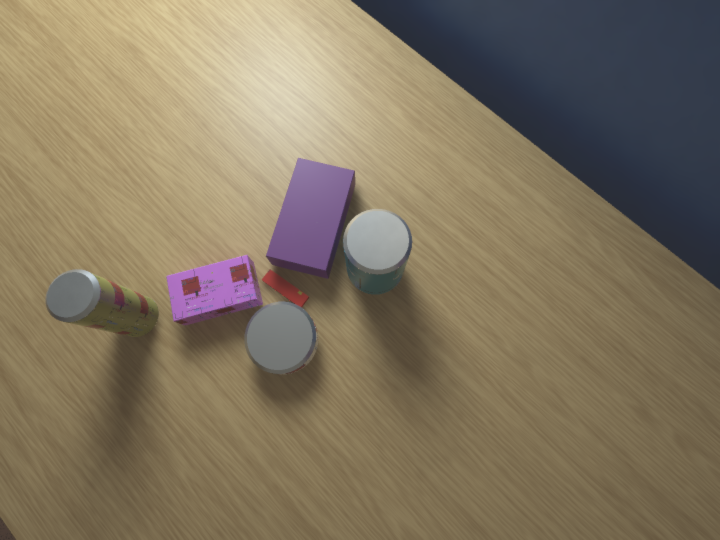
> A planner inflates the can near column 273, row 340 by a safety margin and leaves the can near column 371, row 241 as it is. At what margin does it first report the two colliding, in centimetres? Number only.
6.8
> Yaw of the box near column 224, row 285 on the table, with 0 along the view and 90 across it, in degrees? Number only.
76
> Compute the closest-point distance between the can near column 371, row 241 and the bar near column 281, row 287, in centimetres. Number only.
5.7
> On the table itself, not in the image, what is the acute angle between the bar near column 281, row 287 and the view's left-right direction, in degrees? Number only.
35
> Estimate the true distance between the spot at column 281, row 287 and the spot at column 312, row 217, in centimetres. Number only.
9.8
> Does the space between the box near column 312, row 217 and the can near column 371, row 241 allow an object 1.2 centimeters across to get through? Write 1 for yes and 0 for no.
1
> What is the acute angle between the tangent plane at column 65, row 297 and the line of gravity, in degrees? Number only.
90
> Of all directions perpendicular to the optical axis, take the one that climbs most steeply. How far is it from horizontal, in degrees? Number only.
15
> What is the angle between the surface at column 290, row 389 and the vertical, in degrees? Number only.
90
